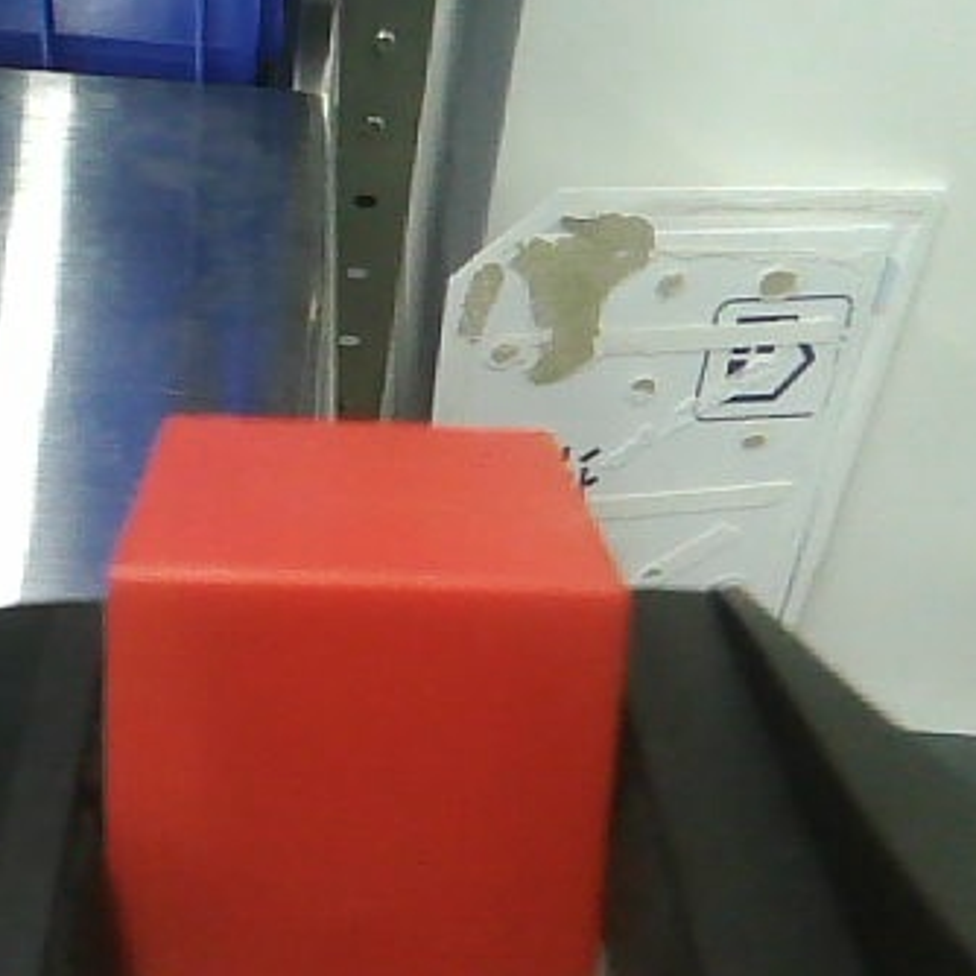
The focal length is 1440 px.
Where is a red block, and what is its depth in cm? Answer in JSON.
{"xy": [369, 615], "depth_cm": 8.8}
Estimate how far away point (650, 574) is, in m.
1.045
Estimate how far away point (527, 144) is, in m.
0.853
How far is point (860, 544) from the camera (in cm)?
107.5
